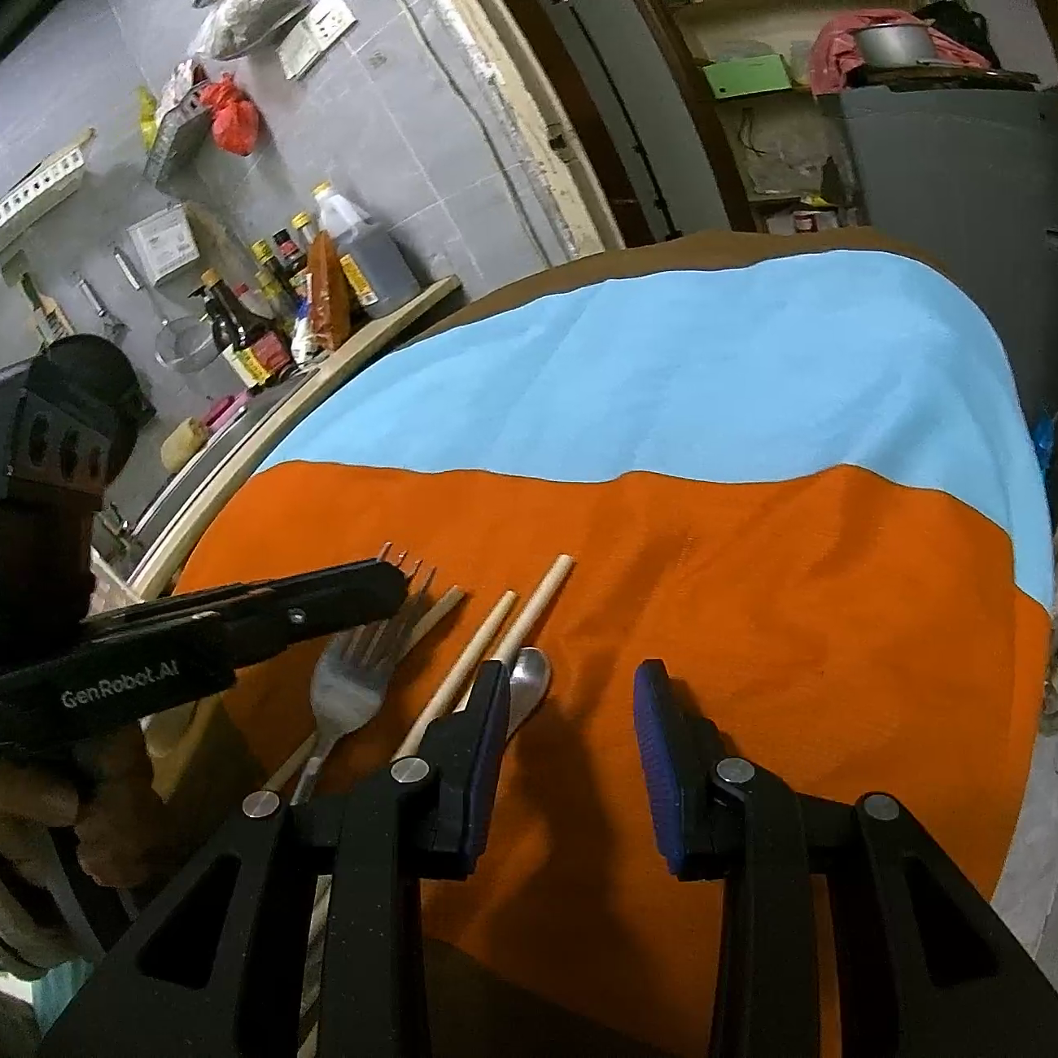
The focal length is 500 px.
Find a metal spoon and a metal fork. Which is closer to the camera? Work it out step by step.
Metal spoon: pixel (531, 674), depth: about 13.6 cm
Metal fork: pixel (356, 666), depth: about 15.6 cm
Comparison: 13.6 < 15.6
Closer: metal spoon
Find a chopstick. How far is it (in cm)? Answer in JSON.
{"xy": [550, 585], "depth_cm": 15.4}
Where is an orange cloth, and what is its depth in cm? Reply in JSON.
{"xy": [844, 618], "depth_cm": 10.8}
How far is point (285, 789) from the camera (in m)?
0.141
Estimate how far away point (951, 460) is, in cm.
12.0
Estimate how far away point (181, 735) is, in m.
0.191
